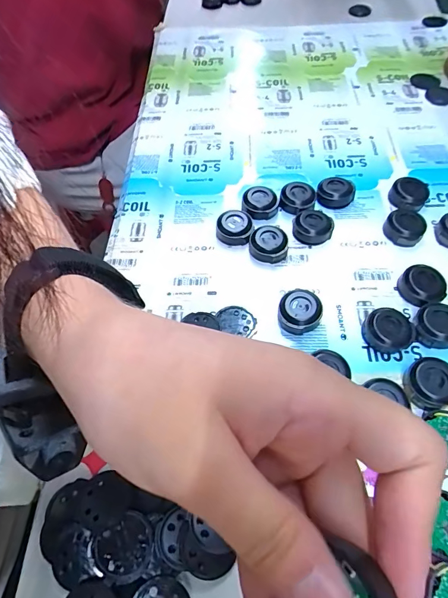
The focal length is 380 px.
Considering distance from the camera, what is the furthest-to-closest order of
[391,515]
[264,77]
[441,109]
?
[264,77], [441,109], [391,515]

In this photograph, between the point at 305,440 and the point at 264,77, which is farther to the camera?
the point at 264,77

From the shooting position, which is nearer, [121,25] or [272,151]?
[272,151]

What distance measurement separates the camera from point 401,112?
39.5 cm

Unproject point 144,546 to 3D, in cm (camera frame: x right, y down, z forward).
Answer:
(-4.0, 12.6, 19.3)

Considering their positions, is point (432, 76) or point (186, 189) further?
point (432, 76)

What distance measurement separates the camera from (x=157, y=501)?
0.667 feet

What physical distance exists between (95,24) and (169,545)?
0.643 m

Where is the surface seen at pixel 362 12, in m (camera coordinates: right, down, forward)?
(0.193, -0.400, 0.529)

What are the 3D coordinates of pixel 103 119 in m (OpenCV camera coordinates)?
(-0.199, -0.295, 0.624)

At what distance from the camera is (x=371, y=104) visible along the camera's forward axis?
1.337ft

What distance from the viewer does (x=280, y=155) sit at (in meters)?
0.367

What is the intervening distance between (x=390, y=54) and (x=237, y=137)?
0.806 ft

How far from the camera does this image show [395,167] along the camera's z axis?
1.139 feet

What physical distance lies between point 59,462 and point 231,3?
0.655m

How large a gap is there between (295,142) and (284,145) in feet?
0.038

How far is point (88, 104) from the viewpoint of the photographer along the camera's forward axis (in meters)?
0.619

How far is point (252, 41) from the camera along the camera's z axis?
1.645 ft

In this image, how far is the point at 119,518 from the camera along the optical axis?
7.78 inches

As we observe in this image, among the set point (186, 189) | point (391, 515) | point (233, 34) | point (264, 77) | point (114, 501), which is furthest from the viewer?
point (233, 34)

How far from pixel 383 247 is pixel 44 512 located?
0.289m

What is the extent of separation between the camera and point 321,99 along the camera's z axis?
0.415 metres

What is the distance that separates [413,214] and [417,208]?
0.011 m
